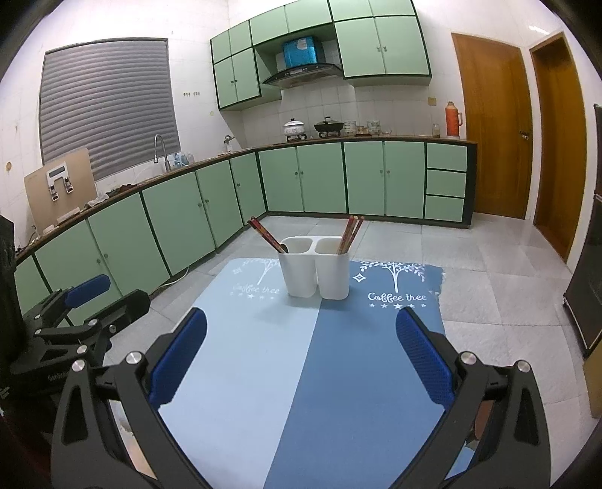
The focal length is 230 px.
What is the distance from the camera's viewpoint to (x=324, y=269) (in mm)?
465

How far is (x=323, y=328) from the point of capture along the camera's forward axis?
1.409ft

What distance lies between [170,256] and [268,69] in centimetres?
224.1

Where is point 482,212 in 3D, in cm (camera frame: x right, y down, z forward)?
(203.0, -37.9, 199.7)

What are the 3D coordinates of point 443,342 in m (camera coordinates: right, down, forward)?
(0.060, 0.041, 0.079)

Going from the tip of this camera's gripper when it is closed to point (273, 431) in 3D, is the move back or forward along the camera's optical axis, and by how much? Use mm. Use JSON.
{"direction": "forward", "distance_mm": 122}

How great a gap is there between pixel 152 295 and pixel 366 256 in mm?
1592

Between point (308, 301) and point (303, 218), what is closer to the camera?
point (308, 301)

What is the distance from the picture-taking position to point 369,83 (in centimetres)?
182.2

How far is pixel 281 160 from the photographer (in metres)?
2.224

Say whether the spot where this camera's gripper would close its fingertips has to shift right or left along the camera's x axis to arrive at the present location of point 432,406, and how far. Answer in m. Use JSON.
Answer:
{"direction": "right", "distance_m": 0.194}

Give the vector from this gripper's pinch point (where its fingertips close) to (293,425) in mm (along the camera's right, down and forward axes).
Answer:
(-13, 223, 130)

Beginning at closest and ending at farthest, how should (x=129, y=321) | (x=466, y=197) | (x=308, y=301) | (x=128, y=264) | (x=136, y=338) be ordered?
(x=129, y=321) → (x=308, y=301) → (x=136, y=338) → (x=128, y=264) → (x=466, y=197)

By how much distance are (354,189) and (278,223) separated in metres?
0.842

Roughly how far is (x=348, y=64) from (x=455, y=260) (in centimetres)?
184.5

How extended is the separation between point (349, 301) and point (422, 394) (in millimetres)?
260

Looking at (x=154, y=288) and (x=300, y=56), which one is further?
(x=300, y=56)

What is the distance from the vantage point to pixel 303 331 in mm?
430

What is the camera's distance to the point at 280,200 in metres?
2.468

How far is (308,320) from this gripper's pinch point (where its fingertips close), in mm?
346

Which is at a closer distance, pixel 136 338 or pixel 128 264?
pixel 136 338

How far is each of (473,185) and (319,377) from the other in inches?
78.27

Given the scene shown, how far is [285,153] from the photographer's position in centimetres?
216.9

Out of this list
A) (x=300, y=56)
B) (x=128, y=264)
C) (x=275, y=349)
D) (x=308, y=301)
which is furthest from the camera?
(x=300, y=56)

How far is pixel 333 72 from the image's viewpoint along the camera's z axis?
1817 mm

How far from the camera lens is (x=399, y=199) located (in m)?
1.906

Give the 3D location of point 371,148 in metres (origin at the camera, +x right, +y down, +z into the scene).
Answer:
(0.600, -0.834, 1.794)
